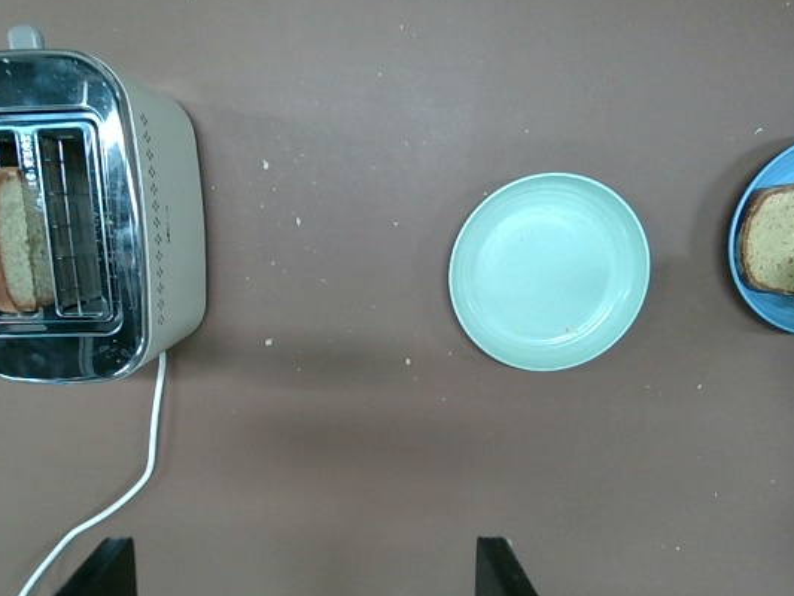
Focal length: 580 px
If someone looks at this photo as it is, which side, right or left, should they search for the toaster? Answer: left
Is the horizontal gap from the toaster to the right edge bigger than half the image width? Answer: yes
